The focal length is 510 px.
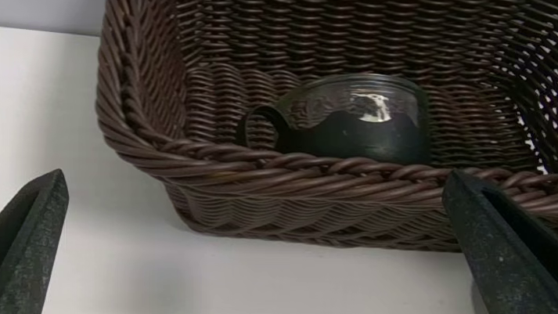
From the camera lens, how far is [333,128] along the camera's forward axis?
0.756 ft

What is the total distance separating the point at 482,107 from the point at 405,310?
170 millimetres

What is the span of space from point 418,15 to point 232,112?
0.14 metres

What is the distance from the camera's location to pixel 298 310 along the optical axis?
0.836 ft

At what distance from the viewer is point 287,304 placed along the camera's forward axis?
255mm

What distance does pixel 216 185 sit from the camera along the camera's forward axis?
0.18 meters

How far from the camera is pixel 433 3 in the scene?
34.1 centimetres

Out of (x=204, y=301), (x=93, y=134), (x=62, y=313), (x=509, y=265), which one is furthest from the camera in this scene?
(x=93, y=134)

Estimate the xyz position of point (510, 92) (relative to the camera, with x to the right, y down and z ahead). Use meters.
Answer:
(0.158, -0.044, 0.378)

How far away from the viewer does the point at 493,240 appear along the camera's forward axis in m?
0.10

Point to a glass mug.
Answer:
(347, 128)

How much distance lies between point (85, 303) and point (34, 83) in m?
0.16

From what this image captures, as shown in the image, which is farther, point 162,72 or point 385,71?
point 385,71

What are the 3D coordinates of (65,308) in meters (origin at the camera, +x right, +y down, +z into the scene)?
(-0.103, 0.073, 0.228)

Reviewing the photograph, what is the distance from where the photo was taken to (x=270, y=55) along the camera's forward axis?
35.1 centimetres

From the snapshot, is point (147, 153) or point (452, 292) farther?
point (452, 292)

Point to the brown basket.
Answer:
[153, 77]

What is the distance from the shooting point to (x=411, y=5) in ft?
1.11

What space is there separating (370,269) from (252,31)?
169 millimetres
